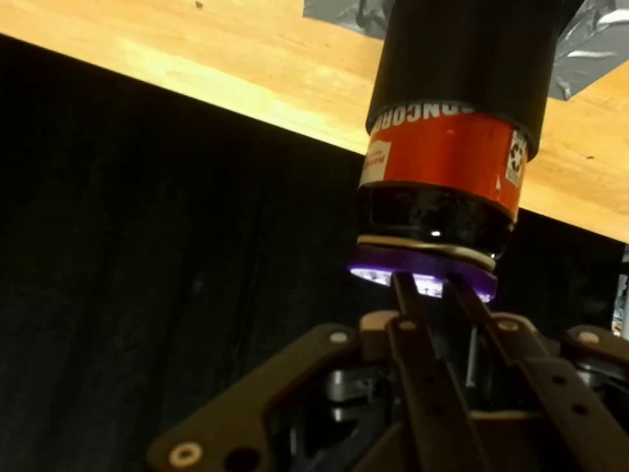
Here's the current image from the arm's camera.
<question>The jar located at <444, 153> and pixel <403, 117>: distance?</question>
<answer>Approximately 0.021 m</answer>
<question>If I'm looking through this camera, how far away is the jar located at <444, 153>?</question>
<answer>Approximately 0.157 m</answer>
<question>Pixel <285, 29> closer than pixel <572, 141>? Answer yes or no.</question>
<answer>Yes</answer>
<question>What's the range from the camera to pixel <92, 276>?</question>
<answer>Approximately 0.562 m</answer>
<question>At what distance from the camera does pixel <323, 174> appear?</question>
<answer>Approximately 0.638 m</answer>
